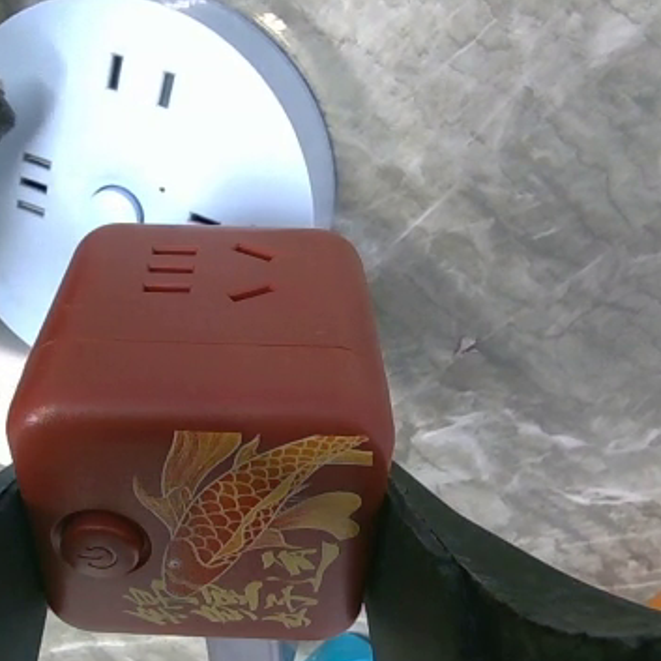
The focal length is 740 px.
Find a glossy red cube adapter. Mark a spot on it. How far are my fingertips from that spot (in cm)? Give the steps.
Where the fingertips would meet: at (206, 462), depth ~ 14.9 cm
Glossy red cube adapter: at (201, 422), depth ~ 10.2 cm
Forward = object depth - fingertip depth = 10.2 - 14.9 = -4.7 cm
Right of the fingertips ~ 0.1 cm
Down from the fingertips ~ -1.1 cm
Total distance = sqrt(forward**2 + right**2 + down**2) = sqrt((-4.7)**2 + 0.1**2 + (-1.1)**2) = 4.8 cm
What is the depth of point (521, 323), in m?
0.198
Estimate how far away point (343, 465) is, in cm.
10.5
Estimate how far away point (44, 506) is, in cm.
11.3
